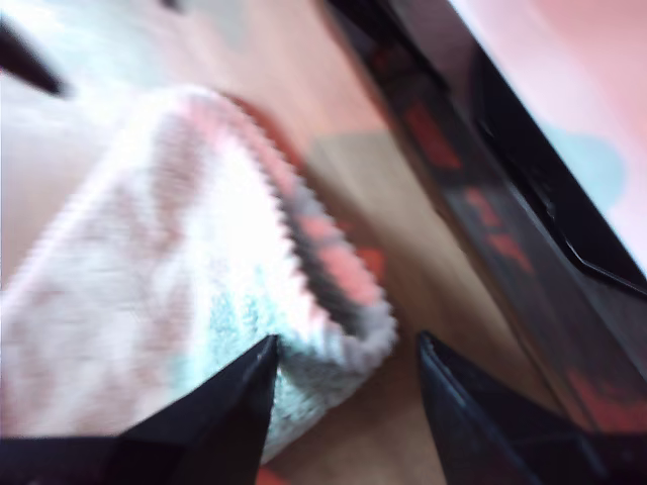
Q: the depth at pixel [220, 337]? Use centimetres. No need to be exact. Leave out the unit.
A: 16
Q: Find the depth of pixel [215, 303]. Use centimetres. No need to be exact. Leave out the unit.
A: 16
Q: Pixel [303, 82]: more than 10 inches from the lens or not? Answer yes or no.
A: No.
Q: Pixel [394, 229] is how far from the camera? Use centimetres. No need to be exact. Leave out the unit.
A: 14
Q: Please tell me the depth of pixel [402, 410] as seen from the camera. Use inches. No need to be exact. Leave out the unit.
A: 6
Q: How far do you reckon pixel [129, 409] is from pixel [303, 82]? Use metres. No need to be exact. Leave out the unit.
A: 0.15
